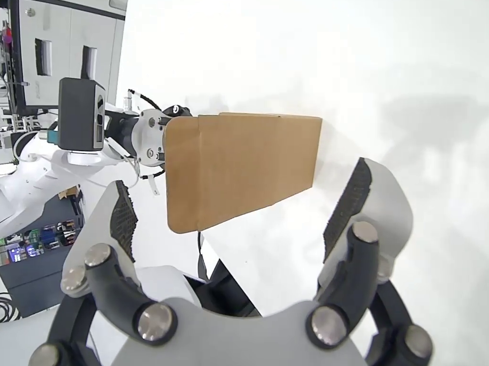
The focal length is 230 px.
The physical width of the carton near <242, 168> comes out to 8.1 cm.
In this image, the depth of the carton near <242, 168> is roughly 17.8 cm.
